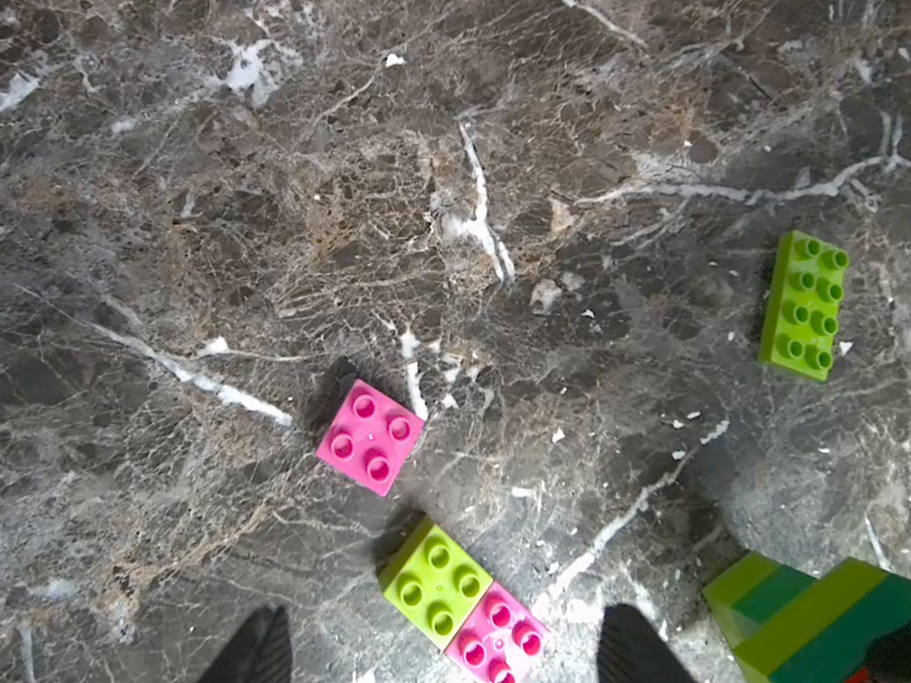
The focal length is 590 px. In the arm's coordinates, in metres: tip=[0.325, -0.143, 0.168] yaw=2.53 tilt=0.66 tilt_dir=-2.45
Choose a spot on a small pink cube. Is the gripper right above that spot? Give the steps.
Small pink cube: at (370, 439)
Where the gripper would land: (360, 495)
Offset right in the image ≈ 0.002 m
Offset up in the image ≈ 0.022 m
Image right, in the arm's axes = (cos(yaw), sin(yaw)) = (cos(2.53), sin(2.53)) = (-0.819, 0.574)
Image up, in the arm's axes = (-sin(yaw), cos(yaw)) = (-0.574, -0.819)
Move = offset right * image right + offset up * image up = 0.002 * (-0.819, 0.574) + 0.022 * (-0.574, -0.819) = (-0.014, -0.017) m
Goal = tip + move = (0.325, -0.143) + (-0.014, -0.017) = (0.311, -0.160) m
Length of the move = sqrt((-0.014)^2 + (-0.017)^2) = 0.022 m
Lined up (within 0.02 m)? 0.022 >= 0.02, so no
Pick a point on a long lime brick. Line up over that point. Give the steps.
Long lime brick: at (841, 588)
Where the gripper would land: (360, 495)
Offset right in the image ≈ 0.181 m
Offset up in the image ≈ -0.031 m
Image right, in the arm's axes = (cos(yaw), sin(yaw)) = (cos(2.53), sin(2.53)) = (-0.819, 0.574)
Image up, in the arm's axes = (-sin(yaw), cos(yaw)) = (-0.574, -0.819)
Move = offset right * image right + offset up * image up = 0.181 * (-0.819, 0.574) + (-0.031) * (-0.574, -0.819) = (-0.130, 0.129) m
Goal = tip + move = (0.325, -0.143) + (-0.130, 0.129) = (0.195, -0.014) m
Length of the move = sqrt((-0.130)^2 + 0.129^2) = 0.183 m
Lined up already (within 0.02 m)? 0.183 >= 0.02, so no
